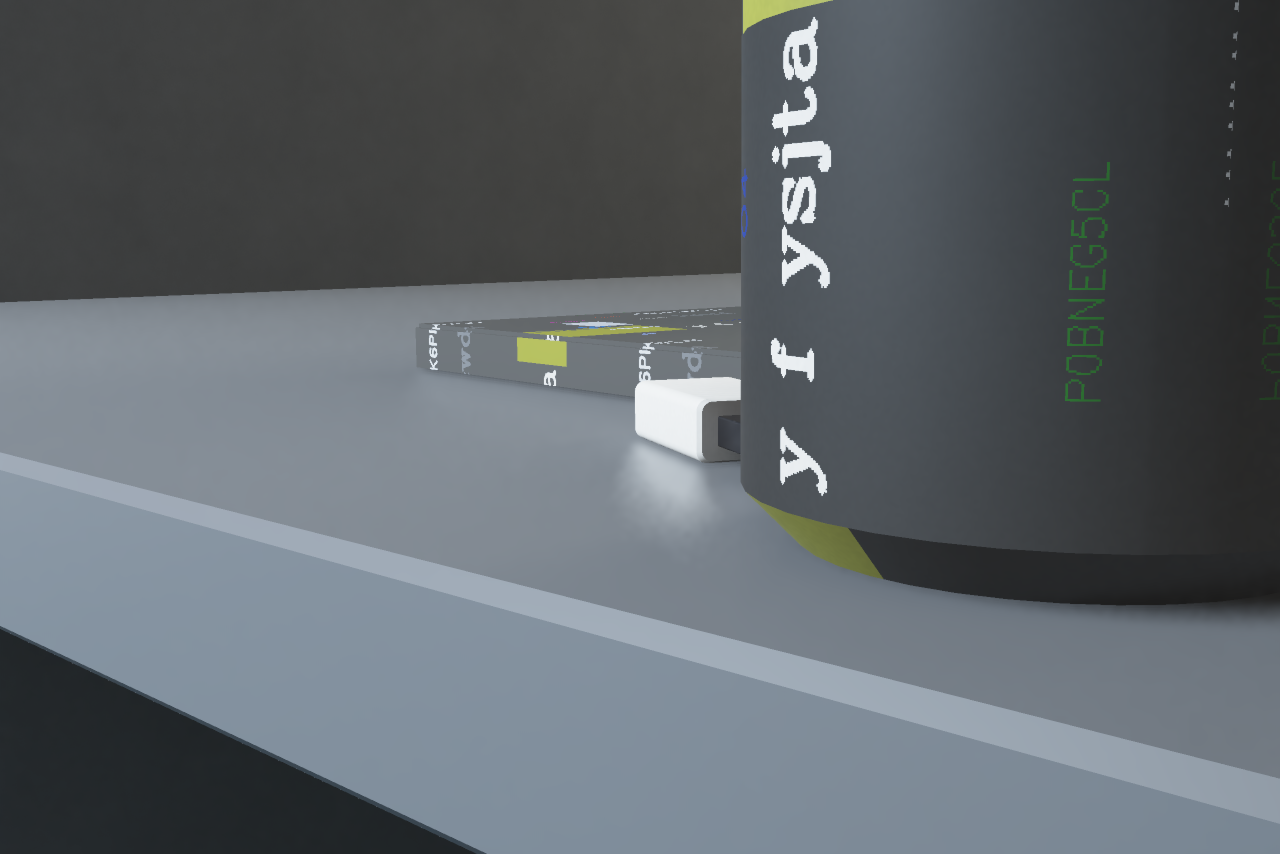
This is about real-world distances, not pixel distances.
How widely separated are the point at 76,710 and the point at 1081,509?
76.2cm

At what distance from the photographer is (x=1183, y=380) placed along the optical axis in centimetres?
11.3

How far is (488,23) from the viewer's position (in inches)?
37.05

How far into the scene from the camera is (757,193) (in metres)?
0.137

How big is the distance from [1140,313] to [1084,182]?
12 mm

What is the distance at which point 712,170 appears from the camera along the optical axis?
1.122 metres

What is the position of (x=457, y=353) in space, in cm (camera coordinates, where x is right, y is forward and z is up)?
(-4.4, 32.8, 1.8)

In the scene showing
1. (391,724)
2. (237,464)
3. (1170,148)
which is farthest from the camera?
(237,464)

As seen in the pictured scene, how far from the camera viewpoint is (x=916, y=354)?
12.0 cm

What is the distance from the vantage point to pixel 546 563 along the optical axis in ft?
0.458

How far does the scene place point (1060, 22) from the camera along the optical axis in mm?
111

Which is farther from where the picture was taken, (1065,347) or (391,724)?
(391,724)

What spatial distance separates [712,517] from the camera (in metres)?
0.162

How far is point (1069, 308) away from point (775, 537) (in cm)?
4.8

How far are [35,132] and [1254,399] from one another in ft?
2.407

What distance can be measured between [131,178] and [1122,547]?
2.441 feet

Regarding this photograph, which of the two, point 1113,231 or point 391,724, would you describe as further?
point 391,724

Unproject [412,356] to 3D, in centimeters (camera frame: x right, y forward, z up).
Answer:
(-6.3, 38.0, 2.0)

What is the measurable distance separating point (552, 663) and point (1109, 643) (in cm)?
4.9

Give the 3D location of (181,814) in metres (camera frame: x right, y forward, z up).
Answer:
(-0.276, 0.827, -0.233)

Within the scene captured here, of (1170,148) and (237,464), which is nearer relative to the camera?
(1170,148)

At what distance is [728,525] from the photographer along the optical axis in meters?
0.157

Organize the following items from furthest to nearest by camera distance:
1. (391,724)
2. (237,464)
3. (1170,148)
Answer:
(237,464), (391,724), (1170,148)
